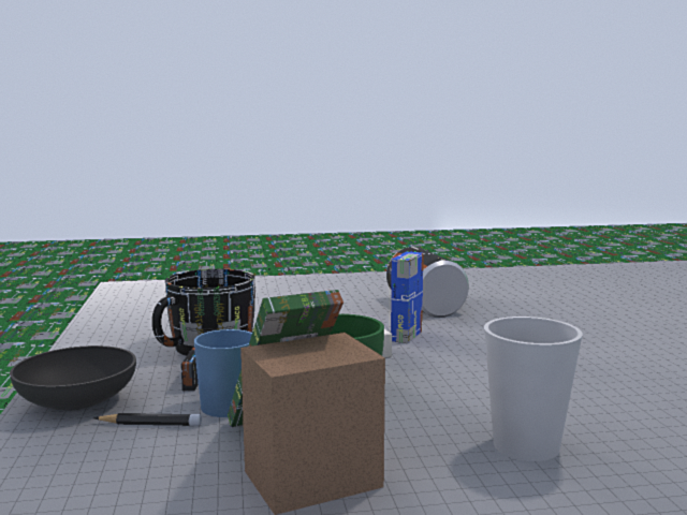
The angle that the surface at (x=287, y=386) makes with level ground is 90 degrees.
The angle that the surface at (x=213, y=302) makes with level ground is 89 degrees.
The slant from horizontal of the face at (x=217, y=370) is 87 degrees.
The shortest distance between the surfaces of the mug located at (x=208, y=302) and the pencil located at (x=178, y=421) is 13.8 cm.
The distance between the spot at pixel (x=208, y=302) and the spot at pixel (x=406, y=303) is 21.6 cm.
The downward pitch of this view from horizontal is 11 degrees.
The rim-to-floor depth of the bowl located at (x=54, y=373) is 3.0 cm.
